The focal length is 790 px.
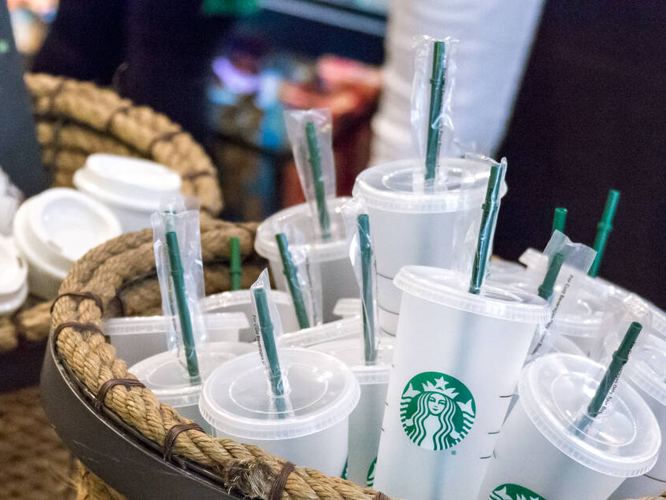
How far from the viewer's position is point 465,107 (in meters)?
1.51

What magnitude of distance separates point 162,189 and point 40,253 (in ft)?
0.71

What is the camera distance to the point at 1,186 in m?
1.22

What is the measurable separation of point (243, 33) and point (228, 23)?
133mm

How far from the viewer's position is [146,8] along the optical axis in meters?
1.96

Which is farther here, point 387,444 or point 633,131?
point 633,131

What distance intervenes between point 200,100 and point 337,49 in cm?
47

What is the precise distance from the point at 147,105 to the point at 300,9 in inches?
24.1

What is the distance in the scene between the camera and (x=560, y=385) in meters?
0.70

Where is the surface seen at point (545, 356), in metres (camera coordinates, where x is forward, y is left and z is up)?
(0.73, -0.19, -0.10)

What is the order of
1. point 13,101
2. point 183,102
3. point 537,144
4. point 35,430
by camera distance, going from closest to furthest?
1. point 35,430
2. point 13,101
3. point 537,144
4. point 183,102

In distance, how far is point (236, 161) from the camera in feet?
7.26

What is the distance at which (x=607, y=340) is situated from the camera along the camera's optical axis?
78 cm

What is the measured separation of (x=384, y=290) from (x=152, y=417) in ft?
0.98

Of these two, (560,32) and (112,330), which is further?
(560,32)

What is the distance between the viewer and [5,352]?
91 cm

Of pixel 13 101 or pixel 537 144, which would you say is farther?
pixel 537 144

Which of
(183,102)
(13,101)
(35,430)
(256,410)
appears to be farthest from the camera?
(183,102)

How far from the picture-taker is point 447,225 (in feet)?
2.54

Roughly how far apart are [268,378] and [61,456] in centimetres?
47

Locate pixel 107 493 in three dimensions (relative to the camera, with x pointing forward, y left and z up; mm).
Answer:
(677, 197, -212)

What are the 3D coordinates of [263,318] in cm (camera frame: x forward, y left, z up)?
(64, 6, -6)

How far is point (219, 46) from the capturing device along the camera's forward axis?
2209 mm
